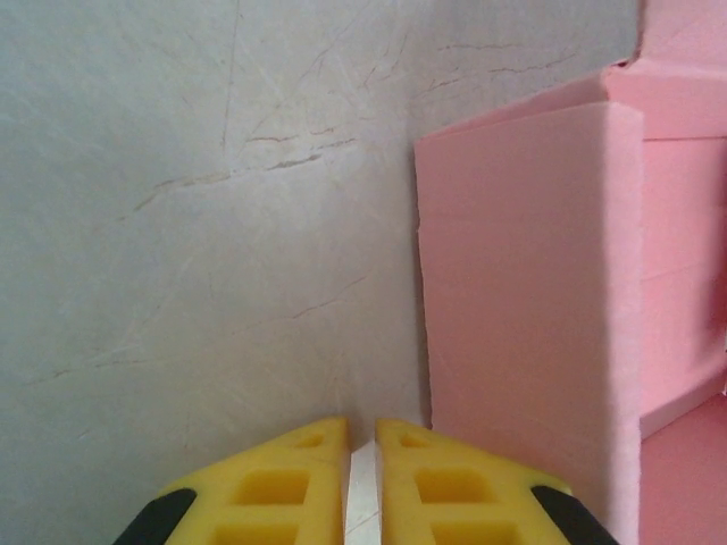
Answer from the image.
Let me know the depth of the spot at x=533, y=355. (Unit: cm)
about 6.8 cm

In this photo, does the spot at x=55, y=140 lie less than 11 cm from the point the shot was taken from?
yes

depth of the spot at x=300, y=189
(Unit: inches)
about 3.1 in

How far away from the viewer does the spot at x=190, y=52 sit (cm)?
about 6.7 cm

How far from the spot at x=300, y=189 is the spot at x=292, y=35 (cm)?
about 2.5 cm

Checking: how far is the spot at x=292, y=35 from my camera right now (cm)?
about 7.4 cm

